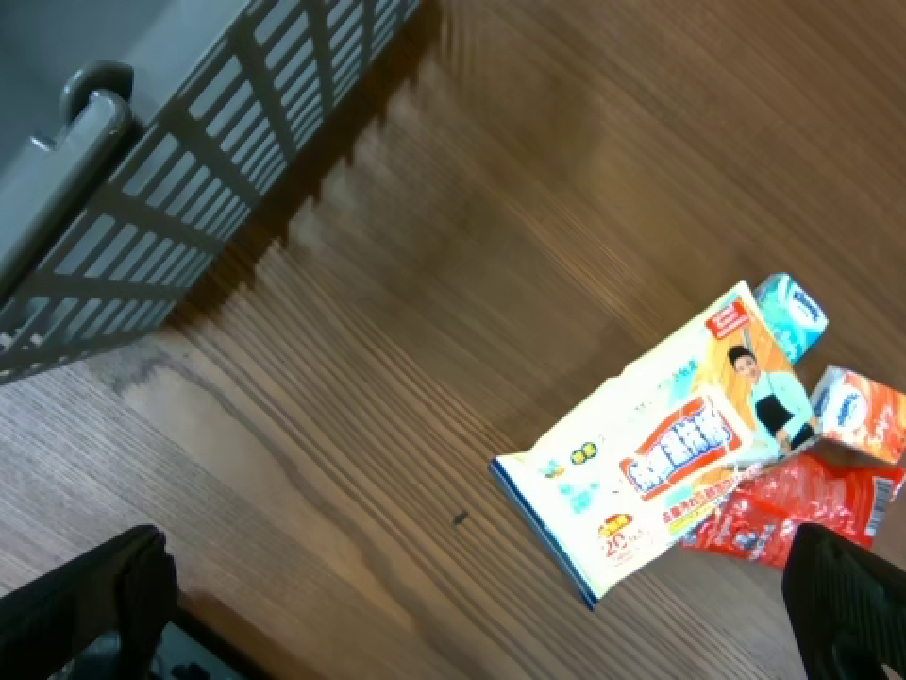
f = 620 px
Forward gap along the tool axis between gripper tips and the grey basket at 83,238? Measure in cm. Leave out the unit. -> 13.0
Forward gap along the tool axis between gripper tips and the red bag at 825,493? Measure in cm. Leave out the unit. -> 27.6
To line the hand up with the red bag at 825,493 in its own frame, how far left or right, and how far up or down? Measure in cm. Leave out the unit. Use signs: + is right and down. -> [24.8, 22.0]
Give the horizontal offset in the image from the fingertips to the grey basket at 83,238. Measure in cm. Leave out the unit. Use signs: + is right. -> -13.5
